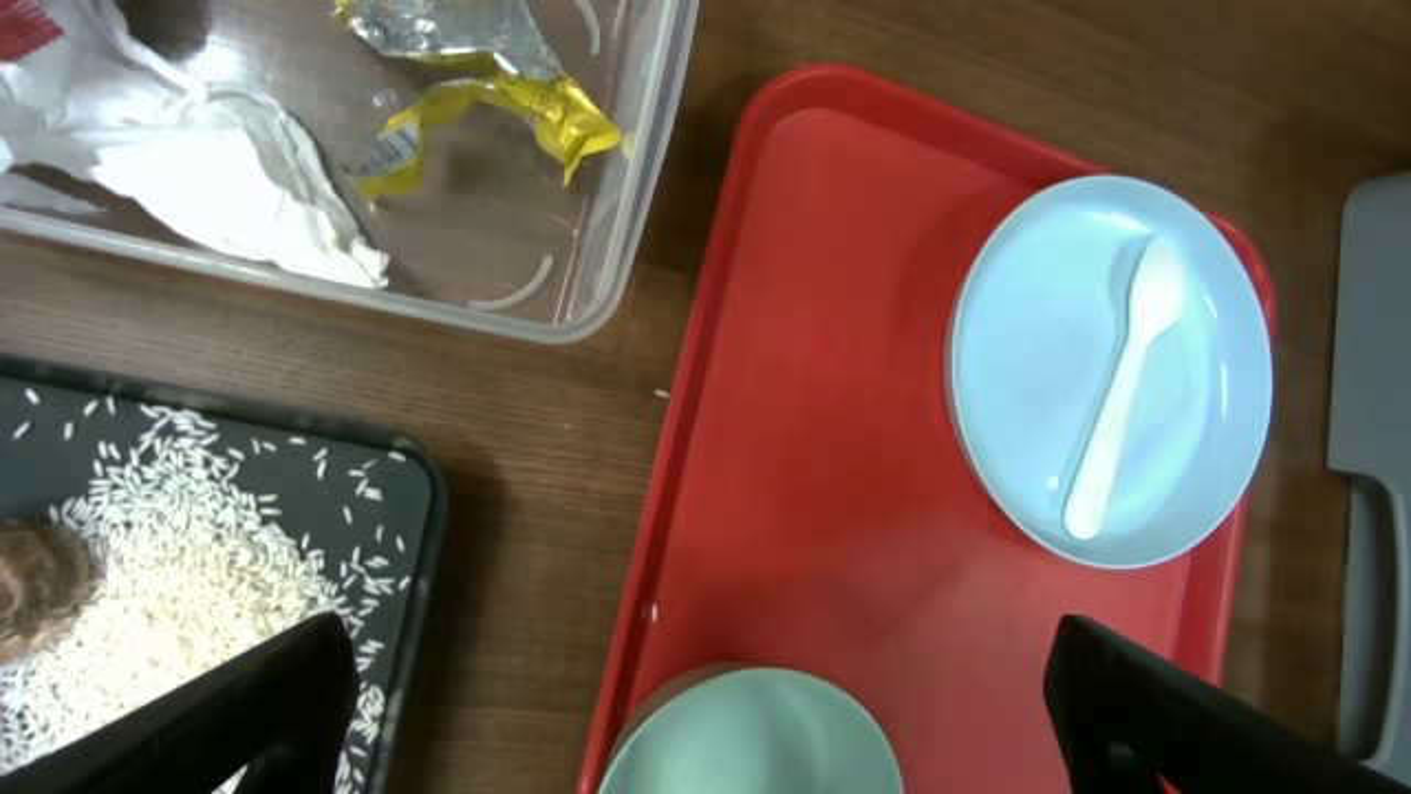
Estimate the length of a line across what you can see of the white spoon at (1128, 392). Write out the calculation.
Physical size: about 15.5 cm
Edge pixels: (1085, 538), (1172, 244)
Apparent size = sqrt((1172 - 1085)^2 + (538 - 244)^2) = 307 px
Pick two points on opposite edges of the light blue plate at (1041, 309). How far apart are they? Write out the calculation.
Physical size: about 18.5 cm
Edge pixels: (1110, 177), (1110, 565)
Apparent size = 565 - 177 = 388 px
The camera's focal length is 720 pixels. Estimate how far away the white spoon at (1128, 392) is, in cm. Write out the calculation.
Distance from the camera = focal length * physical size / apparent size = 720 * 15.5 / 307 = 36.4 cm
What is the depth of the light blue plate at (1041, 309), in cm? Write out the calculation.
Distance from the camera = focal length * physical size / apparent size = 720 * 18.5 / 388 = 34.3 cm
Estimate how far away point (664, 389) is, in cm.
30.3
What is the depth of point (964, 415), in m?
0.33
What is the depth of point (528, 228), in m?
0.29
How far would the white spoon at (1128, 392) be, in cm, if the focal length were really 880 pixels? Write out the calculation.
Distance from the camera = focal length * physical size / apparent size = 880 * 15.5 / 307 = 44.4 cm
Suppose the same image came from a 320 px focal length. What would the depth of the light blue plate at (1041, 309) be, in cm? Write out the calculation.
Distance from the camera = focal length * physical size / apparent size = 320 * 18.5 / 388 = 15.3 cm
